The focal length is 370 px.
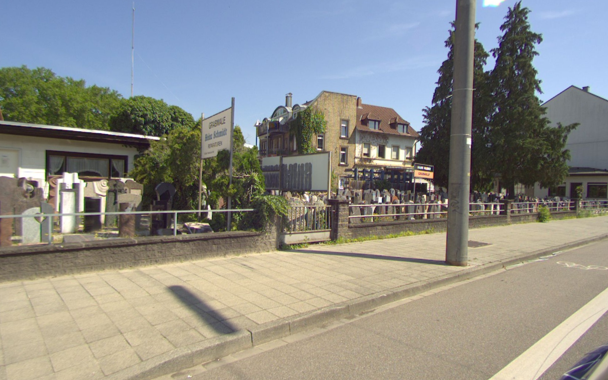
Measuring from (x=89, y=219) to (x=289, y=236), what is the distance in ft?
13.8

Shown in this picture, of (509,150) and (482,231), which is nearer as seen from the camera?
(482,231)

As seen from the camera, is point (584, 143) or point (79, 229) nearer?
point (79, 229)

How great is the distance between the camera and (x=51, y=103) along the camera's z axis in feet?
219

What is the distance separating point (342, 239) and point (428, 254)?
203 cm

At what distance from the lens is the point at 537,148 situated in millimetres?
27418

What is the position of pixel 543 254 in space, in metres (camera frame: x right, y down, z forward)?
(5.93, 1.56, 9.59)

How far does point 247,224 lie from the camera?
282 inches

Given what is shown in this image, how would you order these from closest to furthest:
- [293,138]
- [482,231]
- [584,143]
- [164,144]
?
[164,144]
[482,231]
[293,138]
[584,143]

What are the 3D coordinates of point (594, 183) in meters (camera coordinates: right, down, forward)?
(32.09, -0.73, 43.14)

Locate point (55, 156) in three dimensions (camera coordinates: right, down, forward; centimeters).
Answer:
(-993, -127, 1409)

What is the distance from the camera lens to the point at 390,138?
46.8m

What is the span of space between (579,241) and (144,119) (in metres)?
16.7

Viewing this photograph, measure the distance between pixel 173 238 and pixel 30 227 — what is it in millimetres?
3948

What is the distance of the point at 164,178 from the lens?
9.96m

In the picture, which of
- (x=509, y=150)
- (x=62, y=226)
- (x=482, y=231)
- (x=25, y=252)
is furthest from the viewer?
(x=509, y=150)

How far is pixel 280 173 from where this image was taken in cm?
997

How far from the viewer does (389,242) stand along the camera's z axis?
9.39 meters

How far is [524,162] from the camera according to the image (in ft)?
89.6

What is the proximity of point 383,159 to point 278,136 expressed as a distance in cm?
1321

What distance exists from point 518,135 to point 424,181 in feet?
60.4

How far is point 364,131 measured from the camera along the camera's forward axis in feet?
147

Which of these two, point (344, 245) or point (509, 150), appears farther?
point (509, 150)
